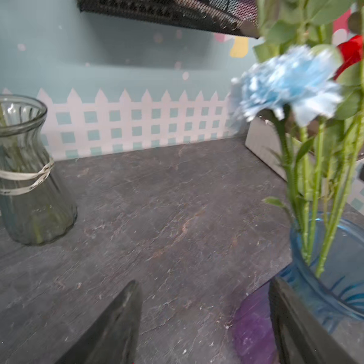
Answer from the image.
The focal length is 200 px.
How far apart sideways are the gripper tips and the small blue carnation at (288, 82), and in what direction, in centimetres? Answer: 4.7 cm right
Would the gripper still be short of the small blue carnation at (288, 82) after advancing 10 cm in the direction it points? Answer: no
